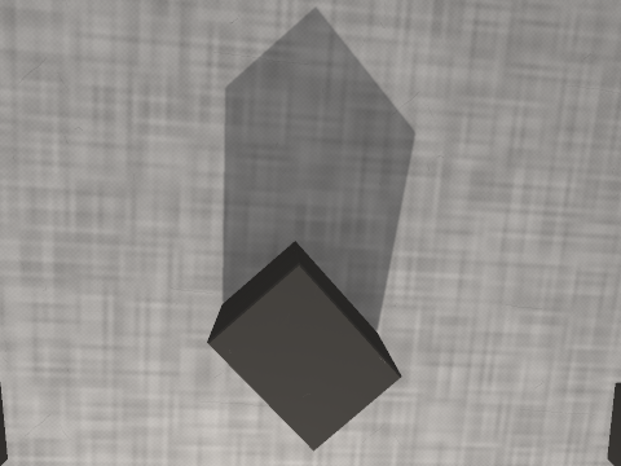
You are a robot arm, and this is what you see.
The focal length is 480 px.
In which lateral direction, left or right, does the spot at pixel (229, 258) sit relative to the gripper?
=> Confirmed: left.
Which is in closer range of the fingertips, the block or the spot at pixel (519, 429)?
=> Pretty sure it's the block.
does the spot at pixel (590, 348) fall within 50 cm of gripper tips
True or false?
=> true
